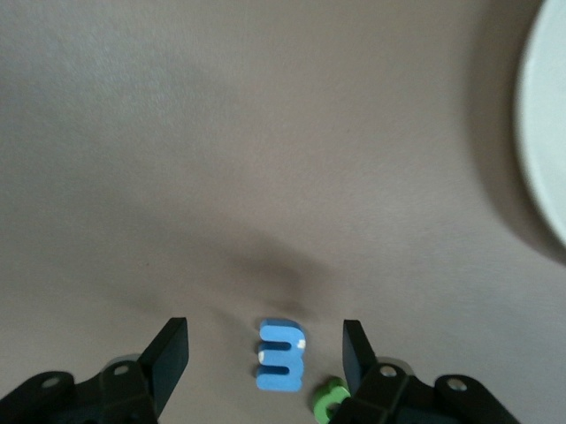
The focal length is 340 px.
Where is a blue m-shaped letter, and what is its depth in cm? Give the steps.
Position in the image: (283, 355)
Edge pixels: (258, 354), (303, 356)
Apparent span = √((303 - 258)² + (356 - 354)²) = 45 px
Real span ≈ 2.3 cm
Depth = focal length × real span / apparent span = 340 × 2.3 / 45 = 17.4 cm
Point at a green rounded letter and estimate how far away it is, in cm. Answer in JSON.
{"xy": [330, 399], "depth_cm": 18.1}
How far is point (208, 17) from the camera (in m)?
0.159
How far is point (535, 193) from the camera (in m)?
0.161
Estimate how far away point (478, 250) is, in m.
0.176
